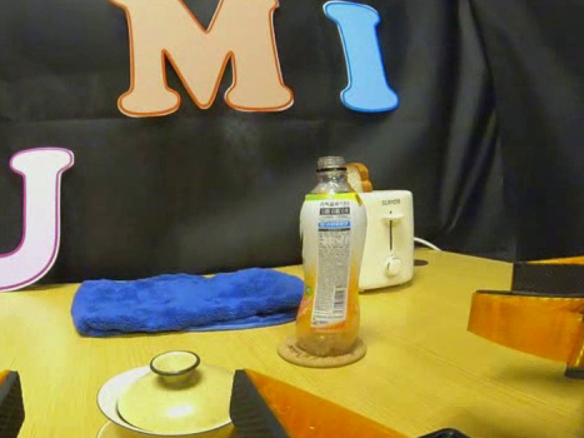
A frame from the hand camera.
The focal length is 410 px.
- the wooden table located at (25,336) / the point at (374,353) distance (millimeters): 381
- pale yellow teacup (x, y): (171,428)
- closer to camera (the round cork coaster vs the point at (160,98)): round cork coaster
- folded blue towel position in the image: (188,300)
